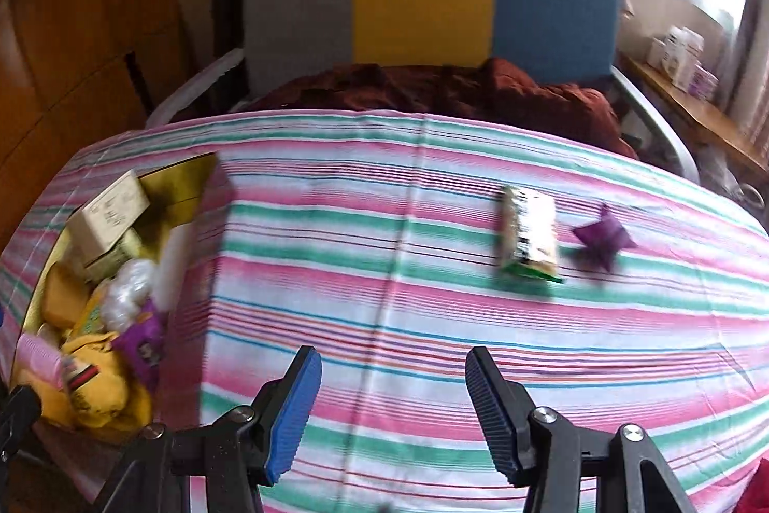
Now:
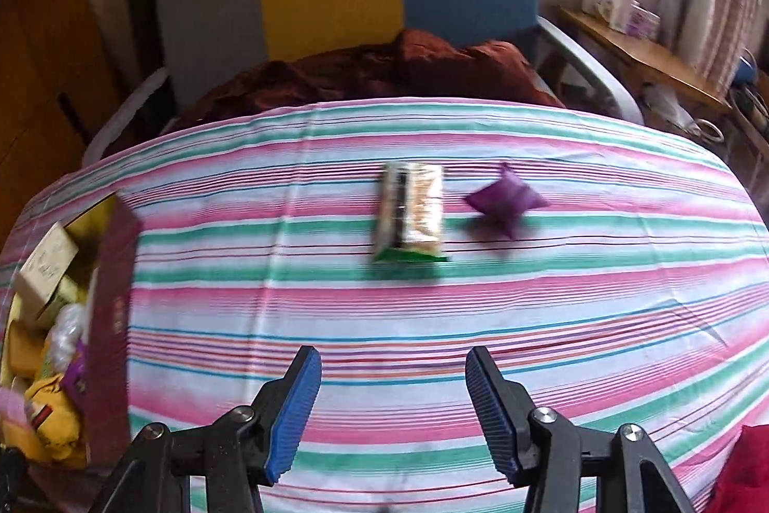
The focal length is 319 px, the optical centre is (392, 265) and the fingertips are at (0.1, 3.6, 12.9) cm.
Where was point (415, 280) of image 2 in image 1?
[533, 295]
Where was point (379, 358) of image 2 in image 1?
[501, 360]
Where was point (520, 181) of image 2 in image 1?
[617, 223]
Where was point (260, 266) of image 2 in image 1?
[385, 259]
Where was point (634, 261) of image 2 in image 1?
[693, 306]
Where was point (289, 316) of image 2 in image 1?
[417, 312]
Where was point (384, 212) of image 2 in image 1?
[509, 229]
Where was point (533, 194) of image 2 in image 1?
[627, 236]
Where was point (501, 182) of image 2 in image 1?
[604, 221]
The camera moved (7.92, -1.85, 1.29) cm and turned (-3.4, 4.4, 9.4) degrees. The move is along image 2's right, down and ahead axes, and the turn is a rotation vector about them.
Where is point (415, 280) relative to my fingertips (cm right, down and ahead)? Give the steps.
Same point in image 1: (533, 295)
Lens distortion: too large to triangulate
Estimated depth ≈ 23.6 cm
Right of the camera = (x - centre x) × depth / focal length = (415 - 392) × 23.6 / 319 = 1.7 cm
Down from the camera = (y - centre y) × depth / focal length = (280 - 265) × 23.6 / 319 = 1.1 cm
Offset = (right, down, depth) - fingertips = (1.7, 1.1, 23.6) - (0.1, 3.6, 12.9) = (1.6, -2.5, 10.7) cm
Between the fingers? no
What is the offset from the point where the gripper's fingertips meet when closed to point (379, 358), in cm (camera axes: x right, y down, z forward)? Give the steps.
Same point in image 1: (501, 360)
Lens distortion: too large to triangulate
Estimated depth ≈ 20.4 cm
Right of the camera ≈ -0.9 cm
Down from the camera ≈ 6.1 cm
Offset = (right, down, depth) - fingertips = (-0.9, 6.1, 20.4) - (0.1, 3.6, 12.9) = (-1.0, 2.5, 7.5) cm
Between the fingers? no
